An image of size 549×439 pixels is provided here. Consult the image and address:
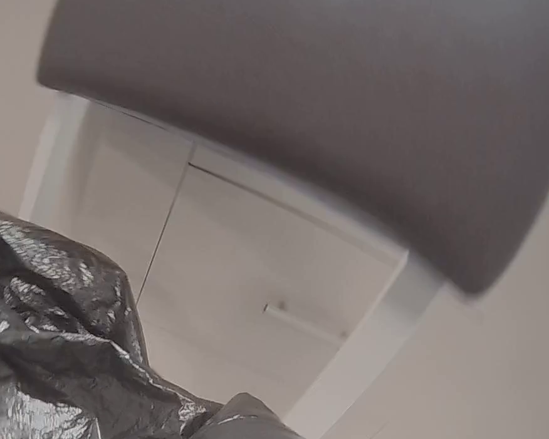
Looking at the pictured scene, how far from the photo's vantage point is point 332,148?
0.547ft

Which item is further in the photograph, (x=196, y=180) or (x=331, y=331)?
(x=331, y=331)

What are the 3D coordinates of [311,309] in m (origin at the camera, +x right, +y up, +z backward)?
(0.050, -0.111, -0.411)

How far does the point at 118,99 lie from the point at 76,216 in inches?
8.32

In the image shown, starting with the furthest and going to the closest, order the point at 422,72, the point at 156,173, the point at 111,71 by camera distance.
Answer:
1. the point at 156,173
2. the point at 111,71
3. the point at 422,72

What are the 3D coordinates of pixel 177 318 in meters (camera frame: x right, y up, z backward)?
(-0.126, -0.130, -0.403)

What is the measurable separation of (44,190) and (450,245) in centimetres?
34.0

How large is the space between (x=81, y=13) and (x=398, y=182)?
0.27 meters

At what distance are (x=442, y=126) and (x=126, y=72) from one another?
19.4cm

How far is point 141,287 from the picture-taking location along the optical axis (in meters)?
0.39

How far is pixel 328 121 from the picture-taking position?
0.551 ft

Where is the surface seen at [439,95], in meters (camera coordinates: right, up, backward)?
(0.079, 0.060, -0.154)

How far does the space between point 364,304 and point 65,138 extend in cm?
39.5

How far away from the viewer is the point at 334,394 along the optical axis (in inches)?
7.27

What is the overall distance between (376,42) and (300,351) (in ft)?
1.23

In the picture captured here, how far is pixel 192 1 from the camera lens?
0.19 meters

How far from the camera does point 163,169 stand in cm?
35.1

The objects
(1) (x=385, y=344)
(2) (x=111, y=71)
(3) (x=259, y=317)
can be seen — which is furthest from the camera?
(3) (x=259, y=317)

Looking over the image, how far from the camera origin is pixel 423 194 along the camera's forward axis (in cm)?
15.4

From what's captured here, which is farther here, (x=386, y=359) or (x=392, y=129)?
(x=386, y=359)

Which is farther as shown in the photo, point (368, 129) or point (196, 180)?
point (196, 180)

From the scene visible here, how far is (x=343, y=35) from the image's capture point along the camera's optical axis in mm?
167

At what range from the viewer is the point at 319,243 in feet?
1.27
